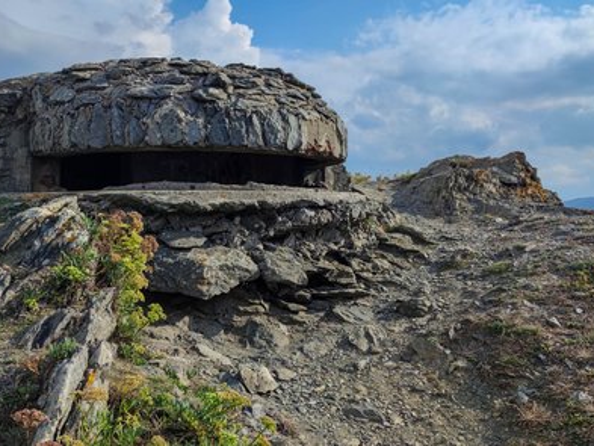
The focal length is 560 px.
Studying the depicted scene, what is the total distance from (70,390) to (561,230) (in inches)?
443

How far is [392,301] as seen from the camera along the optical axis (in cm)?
889

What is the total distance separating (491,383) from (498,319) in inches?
51.2

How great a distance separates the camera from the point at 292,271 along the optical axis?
27.7 ft

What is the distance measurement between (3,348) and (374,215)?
807 cm

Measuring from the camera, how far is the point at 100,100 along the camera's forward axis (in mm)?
9900

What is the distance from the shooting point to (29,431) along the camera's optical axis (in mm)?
3638

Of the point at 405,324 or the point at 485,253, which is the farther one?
the point at 485,253

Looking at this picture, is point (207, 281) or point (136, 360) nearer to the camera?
point (136, 360)

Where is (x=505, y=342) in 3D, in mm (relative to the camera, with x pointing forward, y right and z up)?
(7192, 2627, -1507)

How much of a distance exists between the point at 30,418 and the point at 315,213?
647cm

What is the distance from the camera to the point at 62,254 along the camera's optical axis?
6344 millimetres

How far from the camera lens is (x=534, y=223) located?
13673 mm

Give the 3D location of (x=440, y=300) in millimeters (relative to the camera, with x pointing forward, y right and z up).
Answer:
(8964, 2263, -1218)

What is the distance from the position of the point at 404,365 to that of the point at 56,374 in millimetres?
4316

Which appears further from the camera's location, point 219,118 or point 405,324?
point 219,118

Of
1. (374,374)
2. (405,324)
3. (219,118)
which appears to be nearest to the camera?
(374,374)

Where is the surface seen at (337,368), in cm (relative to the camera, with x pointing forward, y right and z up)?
(680, 49, -175)

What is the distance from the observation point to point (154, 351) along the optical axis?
5867mm

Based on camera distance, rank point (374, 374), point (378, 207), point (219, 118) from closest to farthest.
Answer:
point (374, 374)
point (219, 118)
point (378, 207)

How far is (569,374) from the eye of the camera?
644 centimetres

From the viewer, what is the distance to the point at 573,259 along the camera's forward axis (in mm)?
9996

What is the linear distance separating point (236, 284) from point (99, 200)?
2.55m
